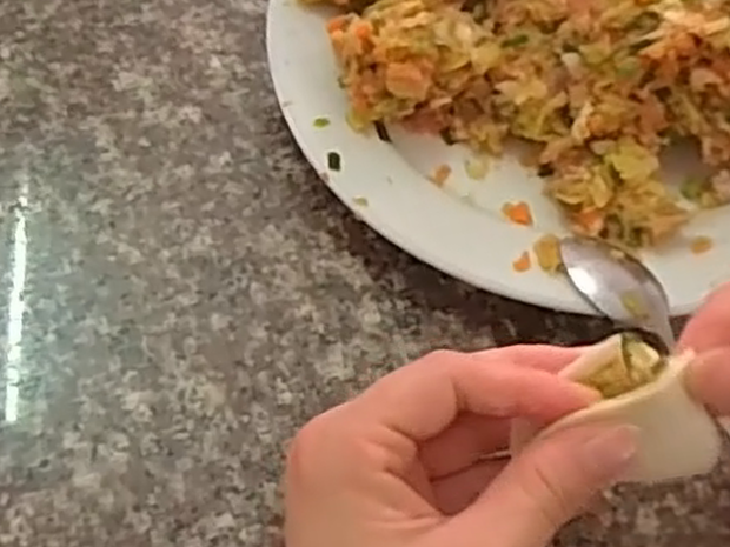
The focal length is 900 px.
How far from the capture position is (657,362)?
0.857ft

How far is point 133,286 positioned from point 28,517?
0.094m

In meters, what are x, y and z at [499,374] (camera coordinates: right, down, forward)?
(0.034, 0.027, 0.258)

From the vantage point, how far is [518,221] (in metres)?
0.368

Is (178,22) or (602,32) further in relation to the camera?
(178,22)

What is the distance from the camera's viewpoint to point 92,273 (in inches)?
13.69

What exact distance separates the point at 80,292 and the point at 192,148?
8.0cm

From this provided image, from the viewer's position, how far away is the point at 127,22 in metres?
0.401

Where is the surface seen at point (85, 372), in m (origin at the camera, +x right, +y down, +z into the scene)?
(-0.107, 0.037, 0.331)

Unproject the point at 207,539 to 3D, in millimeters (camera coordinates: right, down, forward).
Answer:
(-56, 91, 313)

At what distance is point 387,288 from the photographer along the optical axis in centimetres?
36.2

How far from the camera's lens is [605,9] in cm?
35.2

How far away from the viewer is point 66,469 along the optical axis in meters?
0.315

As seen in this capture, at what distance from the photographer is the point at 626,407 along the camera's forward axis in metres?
0.256

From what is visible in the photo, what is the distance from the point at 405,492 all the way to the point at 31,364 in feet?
0.524

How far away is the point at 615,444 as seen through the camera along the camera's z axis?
10.02 inches

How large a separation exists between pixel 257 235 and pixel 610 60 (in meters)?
0.149

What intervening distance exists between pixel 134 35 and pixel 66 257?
0.116 metres
